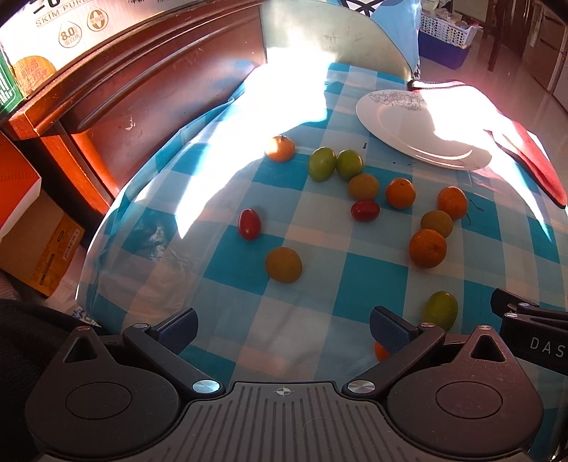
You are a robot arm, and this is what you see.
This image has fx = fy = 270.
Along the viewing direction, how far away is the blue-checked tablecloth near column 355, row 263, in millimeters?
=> 217 mm
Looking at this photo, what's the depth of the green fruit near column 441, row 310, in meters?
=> 0.17 m
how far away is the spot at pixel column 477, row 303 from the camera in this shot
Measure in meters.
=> 0.18 m
